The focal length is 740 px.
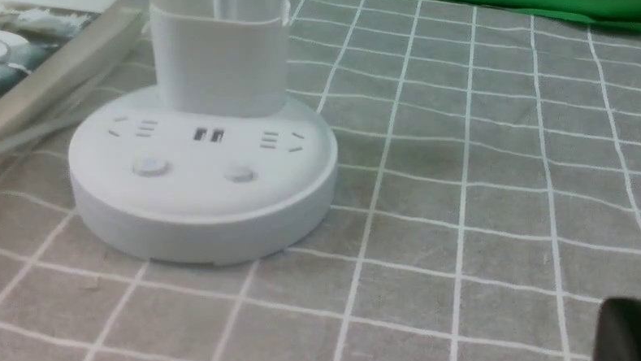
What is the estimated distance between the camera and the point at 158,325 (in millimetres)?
324

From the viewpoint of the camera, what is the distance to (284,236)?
36.2cm

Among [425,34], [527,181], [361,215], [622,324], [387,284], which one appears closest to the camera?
[622,324]

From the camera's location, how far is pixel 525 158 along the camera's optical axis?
1.471 ft

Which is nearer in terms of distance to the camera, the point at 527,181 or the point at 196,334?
the point at 196,334

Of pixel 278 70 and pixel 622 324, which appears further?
pixel 278 70

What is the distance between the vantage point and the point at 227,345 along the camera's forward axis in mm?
317

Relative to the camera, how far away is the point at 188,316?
329 millimetres

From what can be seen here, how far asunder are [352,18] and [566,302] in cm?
32.8

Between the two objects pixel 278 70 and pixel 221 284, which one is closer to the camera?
pixel 221 284

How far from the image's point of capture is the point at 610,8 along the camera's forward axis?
2.042 feet

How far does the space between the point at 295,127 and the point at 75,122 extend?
0.435 ft

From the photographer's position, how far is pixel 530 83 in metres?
0.530

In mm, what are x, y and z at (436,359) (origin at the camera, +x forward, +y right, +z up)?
(317, 50, -77)

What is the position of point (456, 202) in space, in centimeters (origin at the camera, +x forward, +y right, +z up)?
(40.8, 7.6, -1.3)

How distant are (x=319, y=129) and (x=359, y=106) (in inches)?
3.40

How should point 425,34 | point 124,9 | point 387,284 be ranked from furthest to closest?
point 425,34
point 124,9
point 387,284

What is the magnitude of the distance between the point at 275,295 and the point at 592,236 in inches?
6.93

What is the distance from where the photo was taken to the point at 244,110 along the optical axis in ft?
1.329

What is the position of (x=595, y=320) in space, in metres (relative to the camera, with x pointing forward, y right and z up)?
(0.340, 0.130, -0.066)

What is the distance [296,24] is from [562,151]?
9.28 inches

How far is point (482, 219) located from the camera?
396 millimetres

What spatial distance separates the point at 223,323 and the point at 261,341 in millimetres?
20
